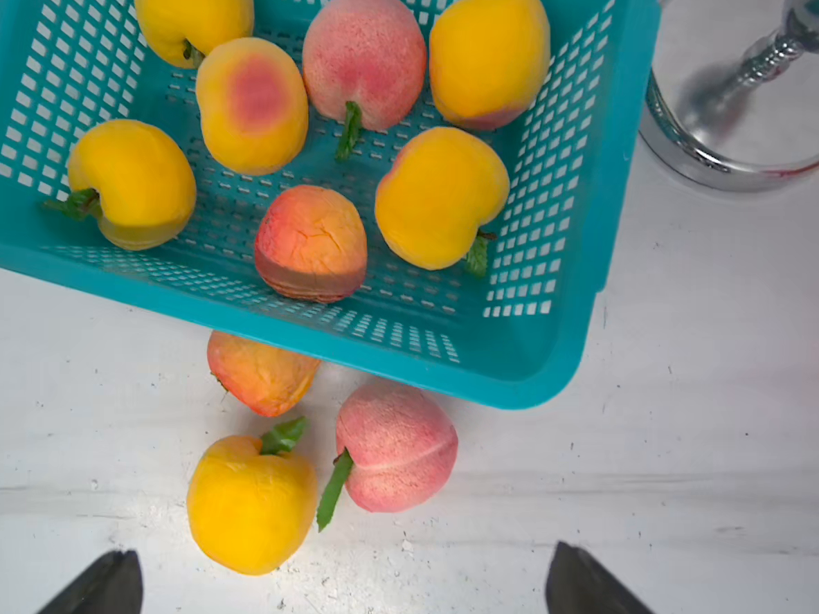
Based on this wrist cam shot, is the yellow peach at x=253, y=504 left of where the TCP is now? Answer: yes
How far is the reddish peach at x=263, y=372 from the end effector fingertips? Answer: 188 mm
What's the left-right separation from the fingertips to the pink peach at x=394, y=448? Answer: 28 mm to the right
If we only count the gripper's forward direction, how far is the pink peach at x=394, y=448 from the fingertips? Answer: 140 mm
